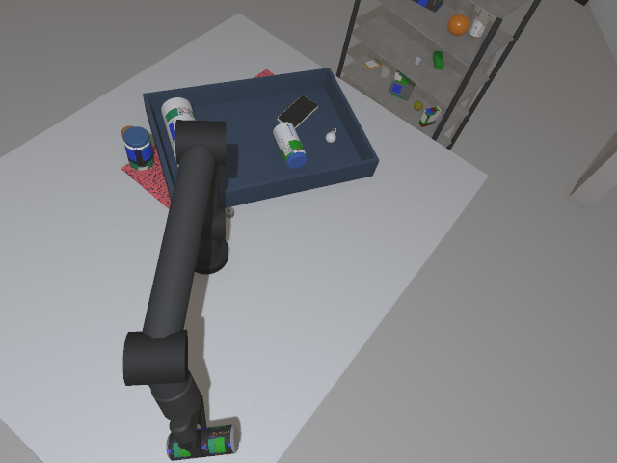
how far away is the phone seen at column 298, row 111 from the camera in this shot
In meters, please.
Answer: 1.58
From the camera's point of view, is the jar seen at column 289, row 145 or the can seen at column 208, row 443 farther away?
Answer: jar
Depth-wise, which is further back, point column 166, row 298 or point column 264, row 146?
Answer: point column 264, row 146
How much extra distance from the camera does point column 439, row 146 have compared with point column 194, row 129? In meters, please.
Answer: 0.69
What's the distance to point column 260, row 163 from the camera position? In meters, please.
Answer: 1.46
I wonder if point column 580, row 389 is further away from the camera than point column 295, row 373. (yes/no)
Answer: Yes.
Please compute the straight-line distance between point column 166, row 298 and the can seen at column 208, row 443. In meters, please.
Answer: 0.33
